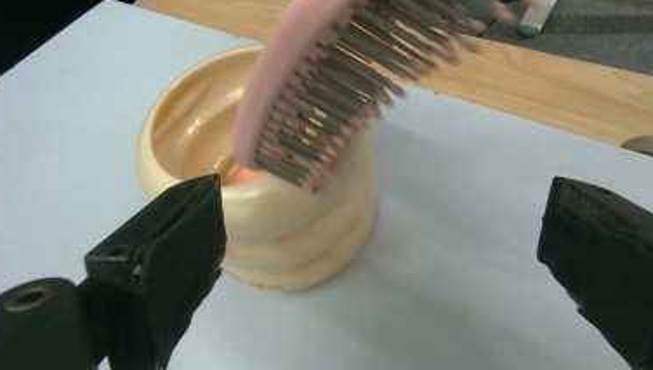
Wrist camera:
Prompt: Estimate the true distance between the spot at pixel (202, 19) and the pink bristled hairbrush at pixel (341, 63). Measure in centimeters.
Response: 37.6

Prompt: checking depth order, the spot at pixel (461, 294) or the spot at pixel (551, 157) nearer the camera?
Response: spot at pixel (461, 294)

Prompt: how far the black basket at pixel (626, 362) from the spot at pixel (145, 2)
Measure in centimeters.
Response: Black basket not found.

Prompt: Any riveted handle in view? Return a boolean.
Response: False

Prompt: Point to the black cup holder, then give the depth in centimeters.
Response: Not in view.

